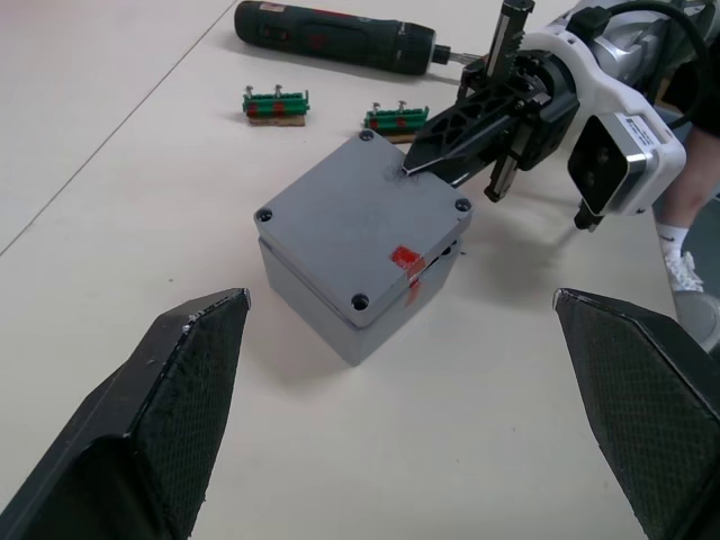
<question>How far does the camera sit from the grey lid at x=354, y=214?</question>
<answer>About 7.8 inches.</answer>
<question>Do you think pixel x=387, y=362 or the grey box at x=321, y=302 is closer to the camera?</question>
<answer>The grey box at x=321, y=302.</answer>
<question>The grey lid at x=354, y=214 from the grey box at x=321, y=302, distance?</question>
<answer>About 1.6 inches.</answer>
<question>Camera distance of pixel x=19, y=223?</question>
<answer>About 10.4 inches.</answer>
<question>what depth is pixel x=676, y=414 at</question>
<answer>About 2.4 inches.</answer>
